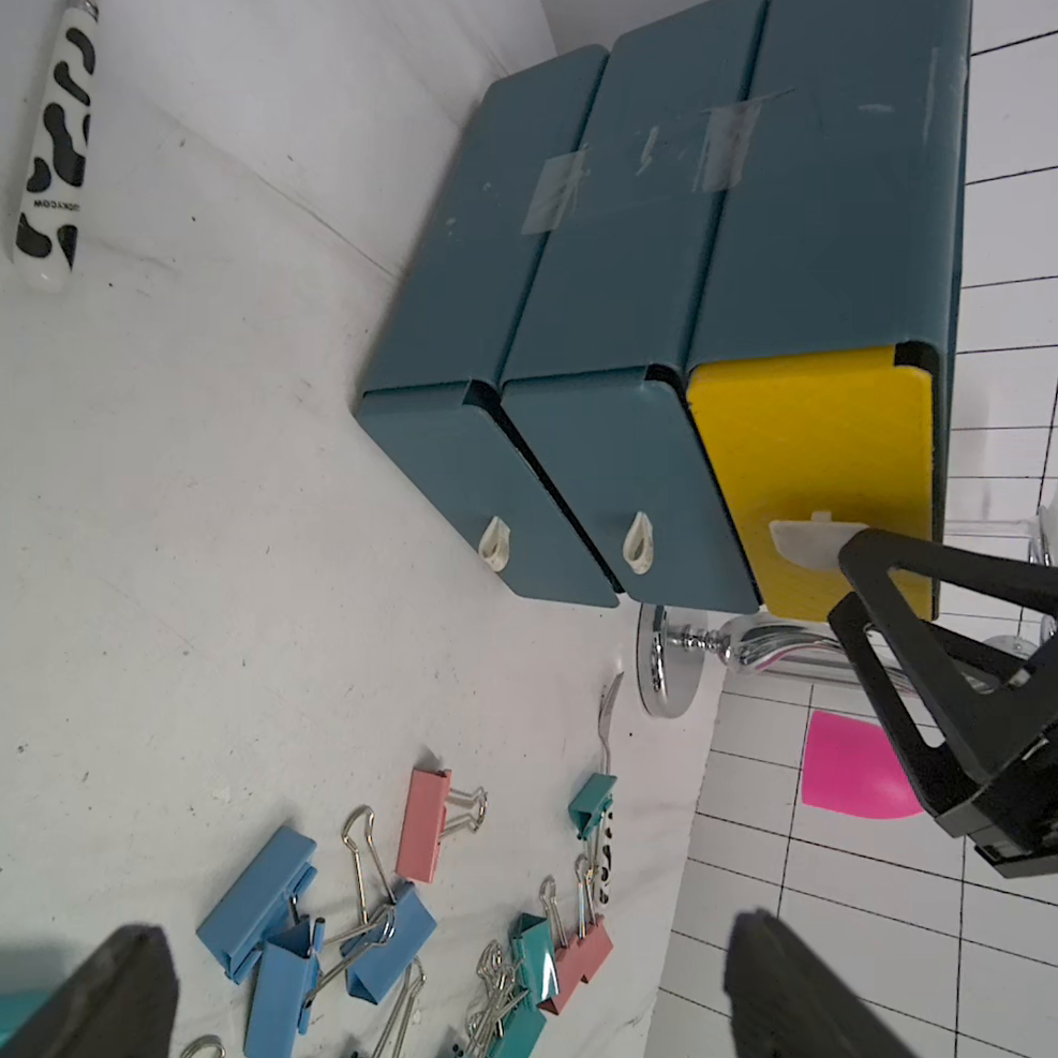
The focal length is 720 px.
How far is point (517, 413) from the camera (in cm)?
28.7
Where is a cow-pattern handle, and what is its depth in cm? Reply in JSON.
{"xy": [46, 225], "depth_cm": 20.8}
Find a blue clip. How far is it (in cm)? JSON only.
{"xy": [254, 913], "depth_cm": 28.1}
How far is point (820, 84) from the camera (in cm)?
26.9
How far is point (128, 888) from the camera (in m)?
0.254
